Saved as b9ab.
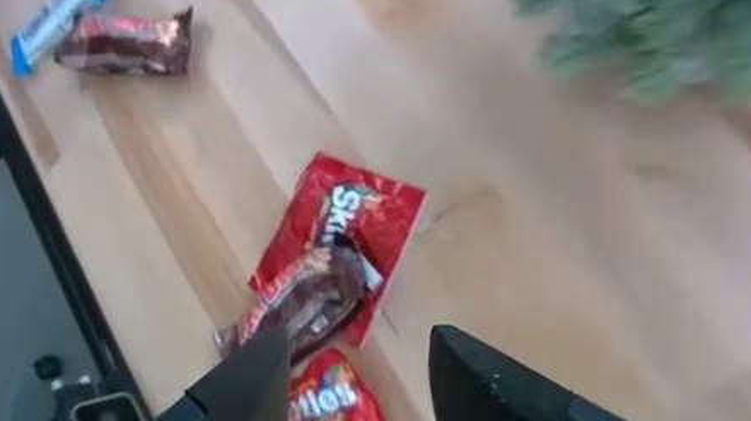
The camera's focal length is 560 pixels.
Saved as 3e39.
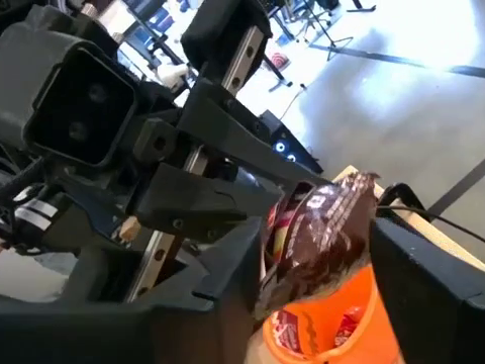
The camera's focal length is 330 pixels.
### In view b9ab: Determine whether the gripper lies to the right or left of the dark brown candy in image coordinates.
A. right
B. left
A. right

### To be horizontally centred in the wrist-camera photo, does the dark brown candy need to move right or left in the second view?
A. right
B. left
B. left

